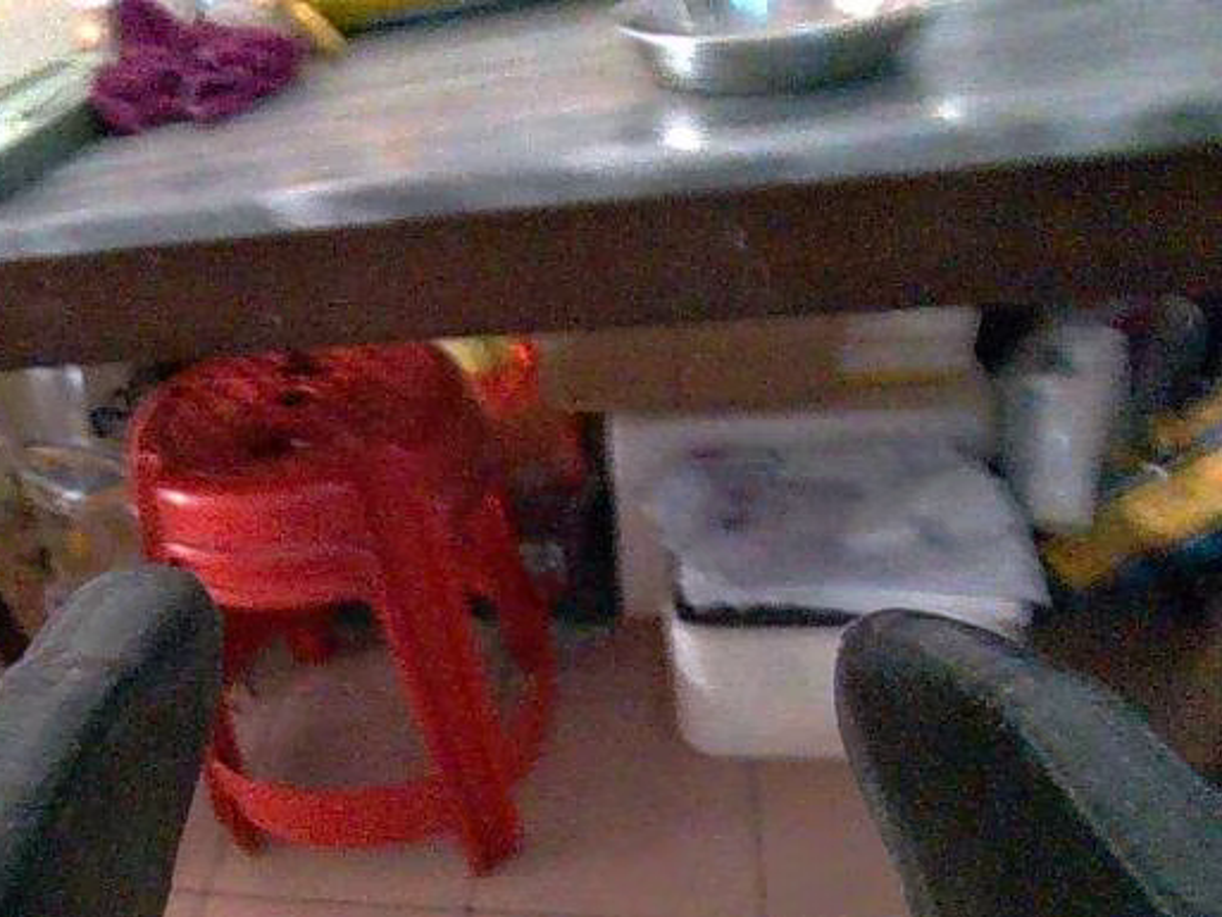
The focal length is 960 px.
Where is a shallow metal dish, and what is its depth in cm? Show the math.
Location: (703, 46)
Edges: (639, 46), (901, 46)
Span in the image = 901 - 639 = 262 px
Actual span ≈ 11.9 cm
Distance = focal length * actual span / span in the image = 960 * 11.9 / 262 = 43.6 cm
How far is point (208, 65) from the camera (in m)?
0.52
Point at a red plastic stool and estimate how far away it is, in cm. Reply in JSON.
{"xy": [344, 510], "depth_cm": 69.9}
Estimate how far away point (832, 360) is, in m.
0.95
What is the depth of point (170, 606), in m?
0.09
